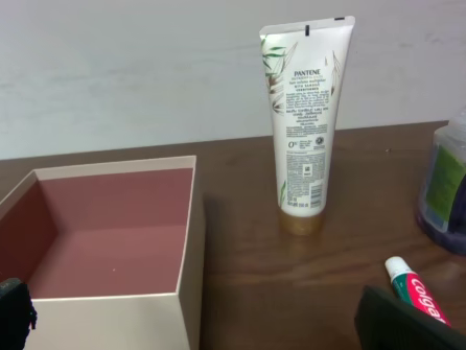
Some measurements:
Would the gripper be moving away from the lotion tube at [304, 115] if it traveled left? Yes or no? yes
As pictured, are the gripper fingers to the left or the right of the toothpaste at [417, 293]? left
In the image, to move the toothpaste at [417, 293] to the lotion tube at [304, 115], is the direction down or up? up
